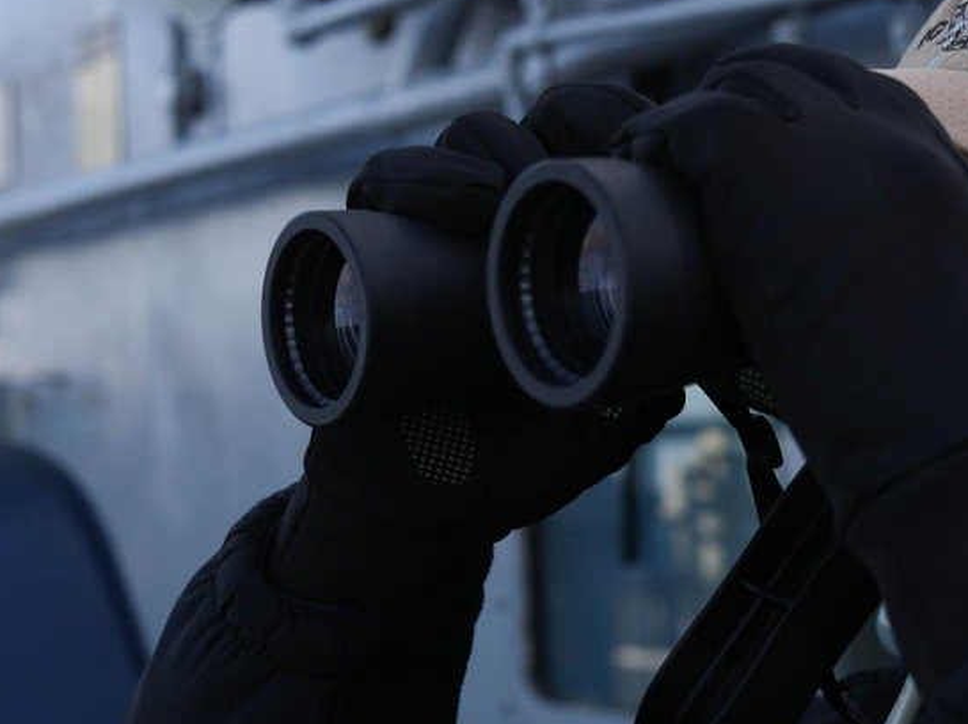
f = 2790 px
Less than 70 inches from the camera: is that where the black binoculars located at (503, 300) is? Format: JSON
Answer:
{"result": true}
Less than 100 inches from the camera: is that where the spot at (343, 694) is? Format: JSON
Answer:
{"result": true}
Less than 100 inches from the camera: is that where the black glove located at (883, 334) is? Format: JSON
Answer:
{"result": true}
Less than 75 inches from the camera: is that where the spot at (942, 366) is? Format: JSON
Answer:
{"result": true}
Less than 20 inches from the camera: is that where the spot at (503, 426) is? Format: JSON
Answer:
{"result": false}
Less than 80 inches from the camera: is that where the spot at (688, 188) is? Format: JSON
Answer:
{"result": true}
